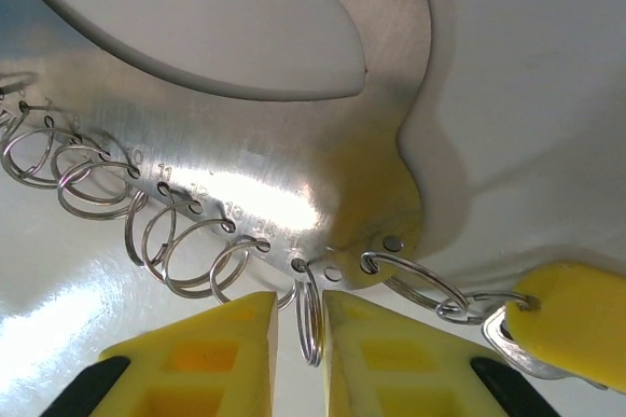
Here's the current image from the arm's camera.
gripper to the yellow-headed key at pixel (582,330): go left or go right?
right

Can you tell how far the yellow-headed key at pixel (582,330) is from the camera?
7.9 cm

